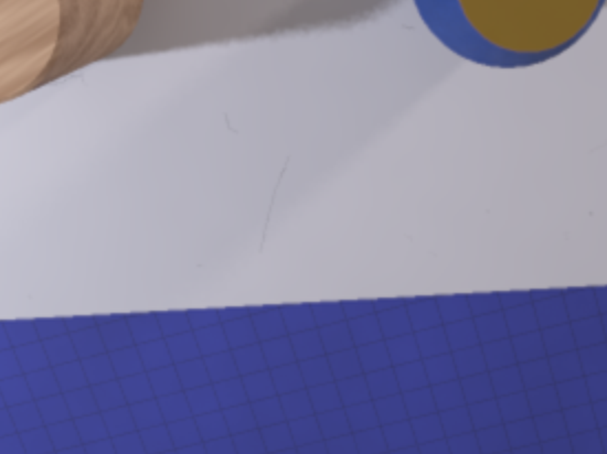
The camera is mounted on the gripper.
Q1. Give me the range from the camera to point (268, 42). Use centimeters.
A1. The camera is 35.0 cm from point (268, 42).

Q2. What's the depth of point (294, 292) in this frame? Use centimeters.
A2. It's roughly 38.0 cm from the lens.

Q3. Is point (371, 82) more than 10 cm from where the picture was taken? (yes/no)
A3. yes

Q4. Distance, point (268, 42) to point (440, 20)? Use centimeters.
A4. approx 12.9 cm

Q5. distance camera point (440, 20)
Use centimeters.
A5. I'd say 23.0 cm.

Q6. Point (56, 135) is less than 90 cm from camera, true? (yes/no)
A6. yes

